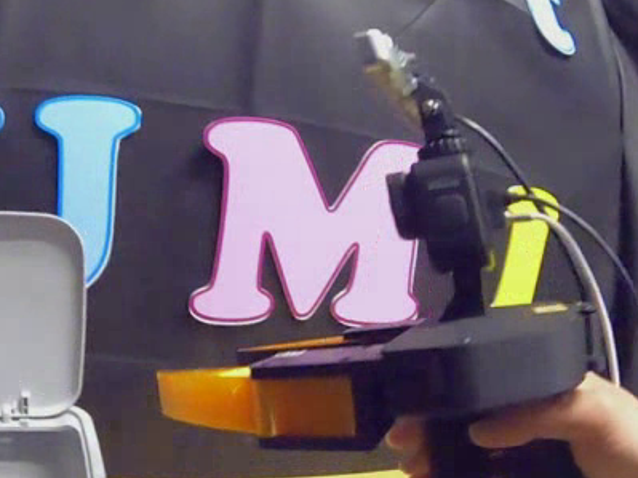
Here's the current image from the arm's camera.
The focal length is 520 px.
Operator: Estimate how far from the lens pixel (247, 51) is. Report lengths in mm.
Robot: I'd say 646 mm.
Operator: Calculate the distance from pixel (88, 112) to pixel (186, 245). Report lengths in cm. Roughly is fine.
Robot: That's roughly 23 cm.
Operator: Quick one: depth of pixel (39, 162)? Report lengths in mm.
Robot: It's about 556 mm away.
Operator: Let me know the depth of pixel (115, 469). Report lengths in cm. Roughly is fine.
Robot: Close to 67 cm.
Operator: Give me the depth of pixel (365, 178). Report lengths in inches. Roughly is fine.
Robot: Maybe 29 in.
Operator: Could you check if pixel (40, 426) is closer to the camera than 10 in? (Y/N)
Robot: N
